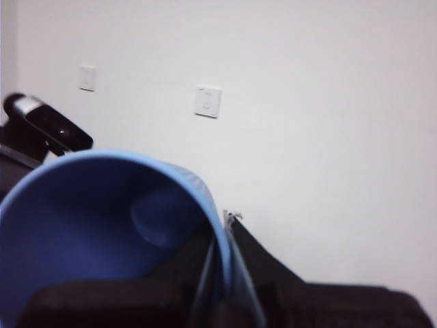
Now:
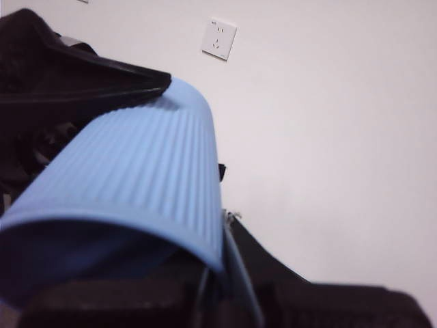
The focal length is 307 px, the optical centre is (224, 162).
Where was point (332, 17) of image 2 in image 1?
[296, 70]
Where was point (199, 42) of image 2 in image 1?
[190, 106]
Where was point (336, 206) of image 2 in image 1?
[336, 229]
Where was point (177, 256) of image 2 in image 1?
on the gripper
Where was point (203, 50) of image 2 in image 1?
[194, 113]
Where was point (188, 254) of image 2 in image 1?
on the gripper
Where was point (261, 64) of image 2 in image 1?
[246, 116]
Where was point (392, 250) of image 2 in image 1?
[396, 264]
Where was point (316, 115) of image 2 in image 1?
[300, 151]
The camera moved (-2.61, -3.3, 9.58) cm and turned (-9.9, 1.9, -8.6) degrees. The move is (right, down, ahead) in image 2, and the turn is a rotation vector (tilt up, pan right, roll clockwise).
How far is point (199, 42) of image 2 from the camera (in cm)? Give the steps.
Match in image 1: (190, 106)
Lens distortion: small
Corrected for the turn = (190, 106) rotated by (9.9, -1.9, 8.6) degrees = (191, 43)
Parallax in x = 191 - 199 = -8 px, too small to triangulate
Estimated depth ≈ 80.2 cm
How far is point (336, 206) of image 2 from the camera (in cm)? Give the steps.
Match in image 1: (336, 229)
Lens distortion: small
Corrected for the turn = (336, 229) rotated by (9.9, -1.9, 8.6) degrees = (315, 189)
Parallax in x = 315 - 336 = -21 px
Pixels from centre = 315 - 224 = 91 px
Depth = (focal length × move right - pixels from centre × move ahead) / parallax = (307 × (-2.61) - 91 × 9.58) / (-21) = (-801.27 - 871.78) / (-21) = -1673.05 / (-21) = 79.7 cm
